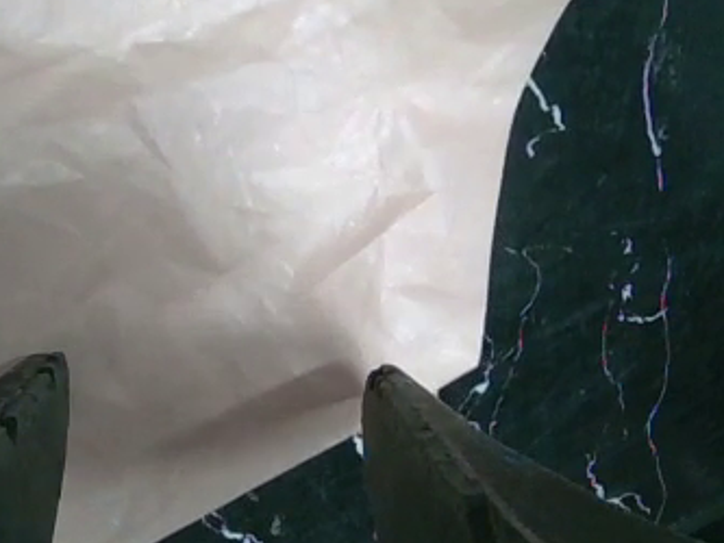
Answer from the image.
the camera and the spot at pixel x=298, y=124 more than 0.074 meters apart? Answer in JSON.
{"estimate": true}

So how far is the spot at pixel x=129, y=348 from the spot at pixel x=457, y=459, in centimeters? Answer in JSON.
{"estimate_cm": 7.9}

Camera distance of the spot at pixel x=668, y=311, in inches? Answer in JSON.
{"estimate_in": 10.1}

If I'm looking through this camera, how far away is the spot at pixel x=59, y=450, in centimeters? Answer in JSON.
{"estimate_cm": 13.7}

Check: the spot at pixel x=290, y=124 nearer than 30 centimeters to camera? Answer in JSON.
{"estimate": true}

